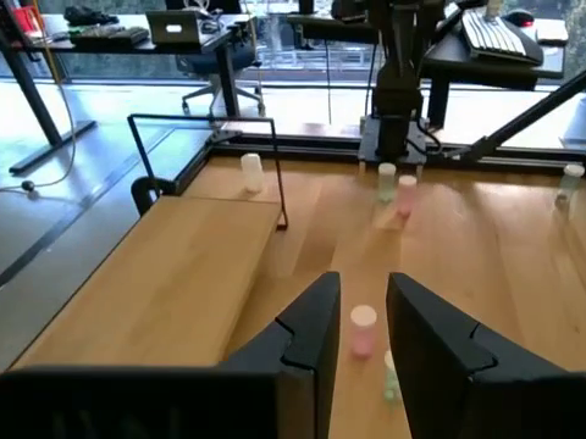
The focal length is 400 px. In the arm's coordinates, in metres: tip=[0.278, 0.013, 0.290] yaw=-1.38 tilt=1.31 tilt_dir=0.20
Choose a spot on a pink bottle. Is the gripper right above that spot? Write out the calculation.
Pink bottle: at (361, 329)
Where the gripper would land: below the picture
Offset right in the picture ≈ 0.021 m
Offset up in the picture ≈ 0.188 m
Picture right, in the arm's axes = (cos(yaw), sin(yaw)) = (cos(-1.38), sin(-1.38)) = (0.190, -0.982)
Picture up, in the arm's axes = (-sin(yaw), cos(yaw)) = (0.982, 0.190)
Move = offset right × picture right + offset up × picture up = 0.021 × (0.190, -0.982) + 0.188 × (0.982, 0.190) = (0.189, 0.015) m
Goal = tip + move = (0.278, 0.013) + (0.189, 0.015) = (0.467, 0.028) m
Distance to move = √(0.189² + 0.015²) = 0.190 m
Lined up (within 0.02 m)? 0.190 ≥ 0.02, so no
